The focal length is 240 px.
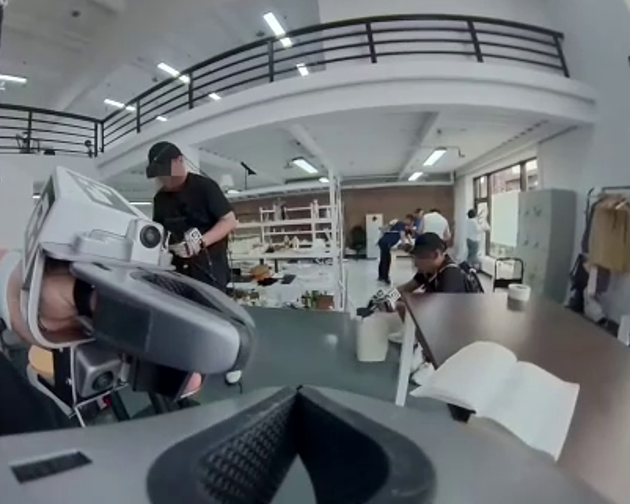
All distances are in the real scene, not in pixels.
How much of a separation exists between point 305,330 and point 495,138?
4.886 metres

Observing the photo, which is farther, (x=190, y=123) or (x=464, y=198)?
(x=464, y=198)

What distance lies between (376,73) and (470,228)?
4.637 m

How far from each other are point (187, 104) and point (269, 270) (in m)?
3.005

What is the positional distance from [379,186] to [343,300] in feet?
12.268

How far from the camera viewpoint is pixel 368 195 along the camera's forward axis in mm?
5933

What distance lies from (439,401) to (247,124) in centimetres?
348.0

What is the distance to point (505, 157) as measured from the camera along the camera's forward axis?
4.172m

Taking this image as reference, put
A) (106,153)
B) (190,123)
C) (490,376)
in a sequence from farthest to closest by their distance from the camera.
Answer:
(106,153) > (190,123) > (490,376)

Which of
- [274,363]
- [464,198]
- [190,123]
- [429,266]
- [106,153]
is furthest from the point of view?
[464,198]

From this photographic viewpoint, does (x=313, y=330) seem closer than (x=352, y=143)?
Yes

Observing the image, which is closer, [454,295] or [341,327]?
[454,295]

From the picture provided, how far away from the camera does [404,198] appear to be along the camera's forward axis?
5.727 m

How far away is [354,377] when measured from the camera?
66.12 inches

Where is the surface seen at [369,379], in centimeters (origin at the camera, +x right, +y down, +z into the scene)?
(43.5, 96.4, 164.7)

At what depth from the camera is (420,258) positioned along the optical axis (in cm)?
158.2

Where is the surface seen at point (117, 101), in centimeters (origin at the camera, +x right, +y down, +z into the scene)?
(-386.5, -314.7, 343.0)

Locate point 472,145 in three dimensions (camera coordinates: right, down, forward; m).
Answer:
(3.246, -2.235, 4.291)

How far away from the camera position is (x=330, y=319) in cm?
276.6

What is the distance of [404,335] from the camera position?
3.898ft

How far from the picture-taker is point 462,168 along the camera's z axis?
5292 millimetres

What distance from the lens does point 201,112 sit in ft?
9.341

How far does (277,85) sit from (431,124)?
2.204m
